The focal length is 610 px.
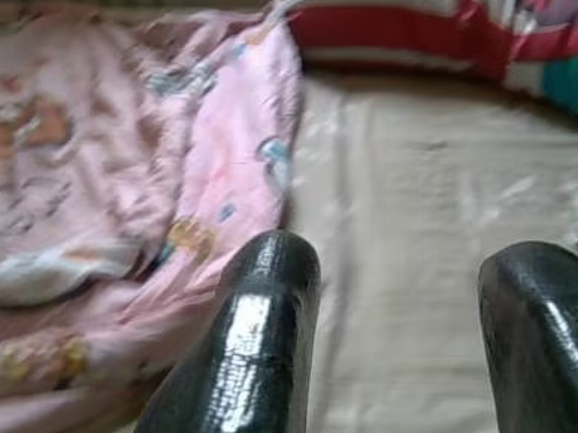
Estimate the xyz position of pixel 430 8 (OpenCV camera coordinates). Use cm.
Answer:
(23.4, -34.4, 98.1)

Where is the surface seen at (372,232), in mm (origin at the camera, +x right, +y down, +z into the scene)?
(102, 20, 728)

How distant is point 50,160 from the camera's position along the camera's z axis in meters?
0.879

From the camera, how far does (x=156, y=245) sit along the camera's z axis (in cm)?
66.8

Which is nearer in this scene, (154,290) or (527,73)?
(154,290)

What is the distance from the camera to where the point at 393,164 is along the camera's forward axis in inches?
33.35

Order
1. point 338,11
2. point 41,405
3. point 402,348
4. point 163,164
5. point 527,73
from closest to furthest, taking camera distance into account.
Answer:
1. point 41,405
2. point 402,348
3. point 163,164
4. point 527,73
5. point 338,11

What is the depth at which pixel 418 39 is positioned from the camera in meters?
1.012

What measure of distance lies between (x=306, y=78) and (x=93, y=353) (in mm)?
710

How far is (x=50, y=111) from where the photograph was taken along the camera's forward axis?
0.999 m

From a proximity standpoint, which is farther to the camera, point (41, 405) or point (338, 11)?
point (338, 11)

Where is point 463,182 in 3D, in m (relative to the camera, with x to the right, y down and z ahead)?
(0.238, -0.046, 0.803)

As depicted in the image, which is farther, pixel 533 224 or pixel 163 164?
pixel 163 164

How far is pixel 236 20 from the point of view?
4.158 ft

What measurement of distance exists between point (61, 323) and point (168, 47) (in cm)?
74.9

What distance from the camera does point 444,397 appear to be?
1.713 feet

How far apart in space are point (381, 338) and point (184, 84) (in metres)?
0.613

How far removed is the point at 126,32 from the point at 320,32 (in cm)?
42.6

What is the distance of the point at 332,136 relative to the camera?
922 mm

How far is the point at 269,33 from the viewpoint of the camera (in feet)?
3.606

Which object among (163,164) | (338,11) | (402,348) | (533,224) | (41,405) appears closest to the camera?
(41,405)

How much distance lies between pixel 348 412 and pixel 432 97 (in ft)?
2.076

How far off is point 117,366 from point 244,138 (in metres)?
0.413
